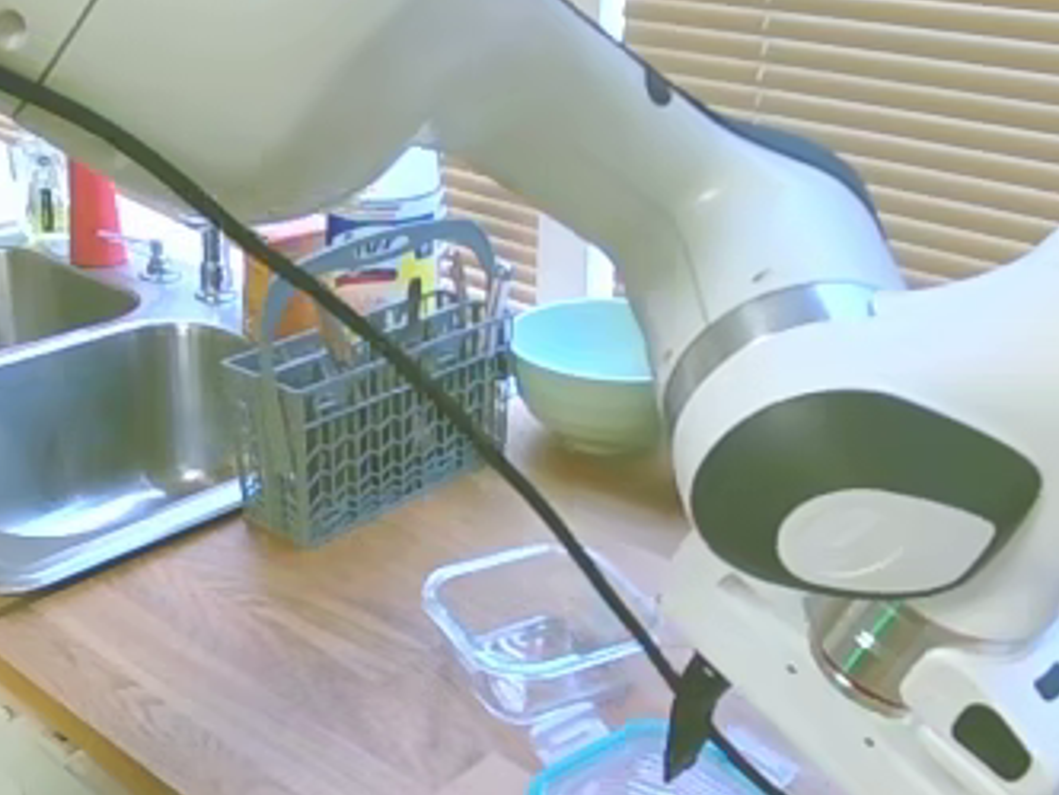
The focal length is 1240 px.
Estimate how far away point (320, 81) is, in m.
0.265
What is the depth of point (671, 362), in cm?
41.9
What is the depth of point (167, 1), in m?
0.246
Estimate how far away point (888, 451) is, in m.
0.362
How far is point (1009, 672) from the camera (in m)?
0.455
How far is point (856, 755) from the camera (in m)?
0.525
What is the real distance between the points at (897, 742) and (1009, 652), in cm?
7.5
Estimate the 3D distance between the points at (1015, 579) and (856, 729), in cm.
11.8
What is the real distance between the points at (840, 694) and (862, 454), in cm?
18.8
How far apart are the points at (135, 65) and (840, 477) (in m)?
0.223
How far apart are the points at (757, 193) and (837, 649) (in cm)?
17.6
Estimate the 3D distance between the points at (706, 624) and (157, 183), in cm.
35.4
